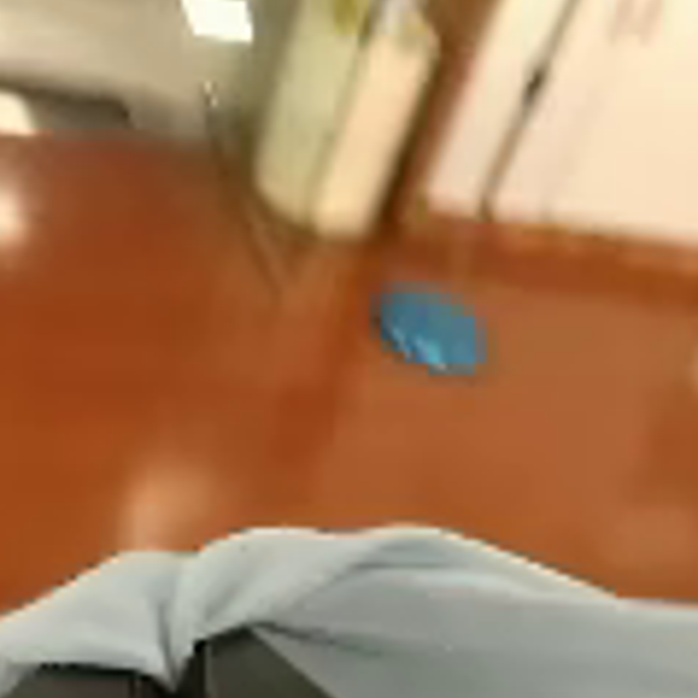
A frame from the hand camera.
From the lens, point 671,184 is about 3.40 m away.
Point 524,96 sits 3.09 m from the camera.
The segment joining point 530,43 and point 654,96 has a length of 0.37 m.
